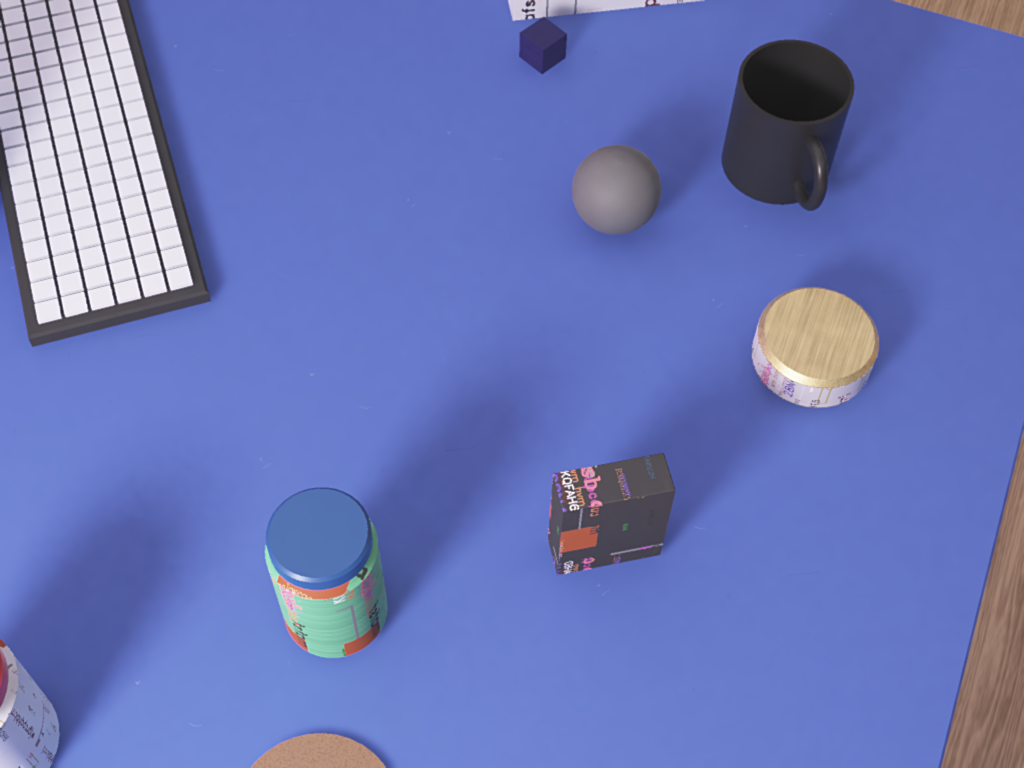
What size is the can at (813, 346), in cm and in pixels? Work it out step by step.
True size: about 8.4 cm
Edges: (758, 323), (870, 371)
Size in the image = sqrt((870 - 758)^2 + (371 - 323)^2) = 122 px
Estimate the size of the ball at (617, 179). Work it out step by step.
True size: about 6.5 cm
Edges: (617, 145), (617, 234)
Size in the image = 234 - 145 = 89 px
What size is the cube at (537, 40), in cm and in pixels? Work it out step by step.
True size: about 3.9 cm
Edges: (523, 30), (561, 59)
Size in the image = sqrt((561 - 523)^2 + (59 - 30)^2) = 48 px
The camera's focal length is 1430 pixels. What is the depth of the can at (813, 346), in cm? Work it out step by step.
Depth = focal length * true size / size in the image = 1430 * 8.4 / 122 = 98.5 cm
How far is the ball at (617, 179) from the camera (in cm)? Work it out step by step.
Depth = focal length * true size / size in the image = 1430 * 6.5 / 89 = 104.4 cm
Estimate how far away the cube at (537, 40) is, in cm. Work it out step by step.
Depth = focal length * true size / size in the image = 1430 * 3.9 / 48 = 116.2 cm
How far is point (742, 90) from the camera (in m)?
1.045
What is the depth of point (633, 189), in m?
1.035
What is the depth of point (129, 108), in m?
1.125
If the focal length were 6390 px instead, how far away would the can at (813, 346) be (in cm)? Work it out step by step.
Depth = focal length * true size / size in the image = 6390 * 8.4 / 122 = 440.0 cm
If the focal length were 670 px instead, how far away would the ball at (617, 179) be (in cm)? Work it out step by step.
Depth = focal length * true size / size in the image = 670 * 6.5 / 89 = 48.9 cm
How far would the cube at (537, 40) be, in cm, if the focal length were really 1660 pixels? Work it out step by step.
Depth = focal length * true size / size in the image = 1660 * 3.9 / 48 = 134.9 cm
